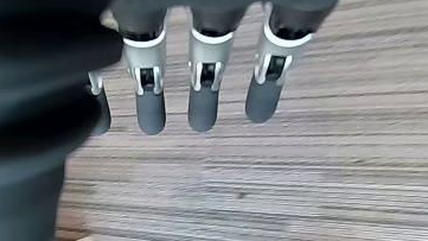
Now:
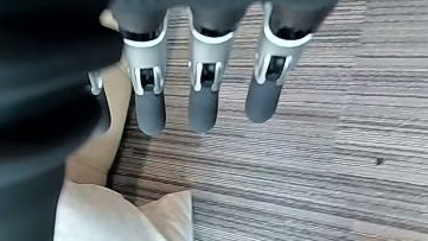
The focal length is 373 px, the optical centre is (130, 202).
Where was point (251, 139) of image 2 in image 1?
[137, 183]
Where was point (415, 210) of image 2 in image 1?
[274, 236]
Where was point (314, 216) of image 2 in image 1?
out of view
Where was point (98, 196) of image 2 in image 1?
out of view
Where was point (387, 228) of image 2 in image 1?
out of view
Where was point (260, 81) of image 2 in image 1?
on the gripper
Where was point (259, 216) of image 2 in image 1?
out of view
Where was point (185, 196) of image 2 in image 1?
out of view
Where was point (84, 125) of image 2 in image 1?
on the gripper
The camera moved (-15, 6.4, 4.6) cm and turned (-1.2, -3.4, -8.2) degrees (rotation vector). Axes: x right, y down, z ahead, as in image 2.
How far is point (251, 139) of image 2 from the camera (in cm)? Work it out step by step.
In image 1: (137, 183)
Lens distortion: small
Without the rotation = (137, 183) rotated by (1.2, 3.4, 8.2) degrees = (162, 178)
Disparity in x = 162 − 251 = -89 px
Pixels from centre = 162 − 130 = 32 px
Depth = (focal length × move right − pixels from centre × move ahead) / disparity = (373 × (-15) − 32 × 4.6) / (-89) = (-5595 − 147.2) / (-89) = -5742.2 / (-89) = 64.5 cm
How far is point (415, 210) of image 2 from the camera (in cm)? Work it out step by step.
In image 1: (274, 236)
Lens distortion: small
Without the rotation = (274, 236) rotated by (1.2, 3.4, 8.2) degrees = (294, 251)
Disparity in x = 294 − 415 = -121 px
Pixels from centre = 294 − 130 = 164 px
Depth = (focal length × move right − pixels from centre × move ahead) / disparity = (373 × (-15) − 164 × 4.6) / (-121) = (-5595 − 754.4) / (-121) = -6349.4 / (-121) = 52.5 cm
